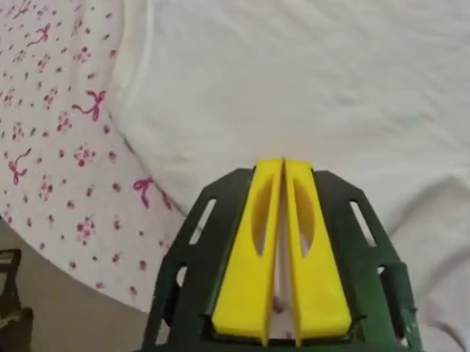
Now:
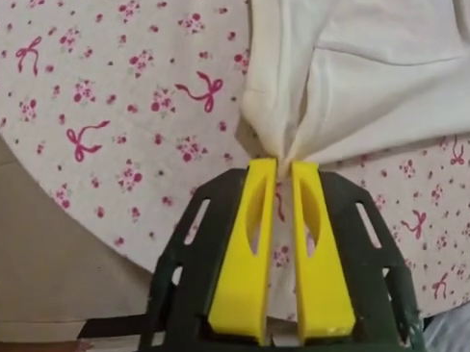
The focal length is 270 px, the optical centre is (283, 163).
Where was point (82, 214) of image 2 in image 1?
[20, 227]
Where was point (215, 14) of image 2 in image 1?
[100, 42]
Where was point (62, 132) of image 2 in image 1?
[7, 165]
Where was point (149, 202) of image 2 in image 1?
[59, 208]
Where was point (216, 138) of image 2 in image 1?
[101, 141]
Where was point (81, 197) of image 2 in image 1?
[19, 213]
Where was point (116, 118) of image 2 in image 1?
[36, 145]
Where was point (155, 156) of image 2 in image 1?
[60, 168]
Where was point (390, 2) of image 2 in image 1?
out of view
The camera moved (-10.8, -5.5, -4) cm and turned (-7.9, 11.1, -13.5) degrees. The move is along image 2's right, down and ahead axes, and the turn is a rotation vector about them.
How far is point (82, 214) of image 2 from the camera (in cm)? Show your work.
Same point in image 1: (20, 227)
Lens distortion: too large to triangulate
Depth ≈ 15.0 cm
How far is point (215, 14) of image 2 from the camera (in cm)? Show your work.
Same point in image 1: (100, 42)
Lens distortion: too large to triangulate
Depth ≈ 17.8 cm
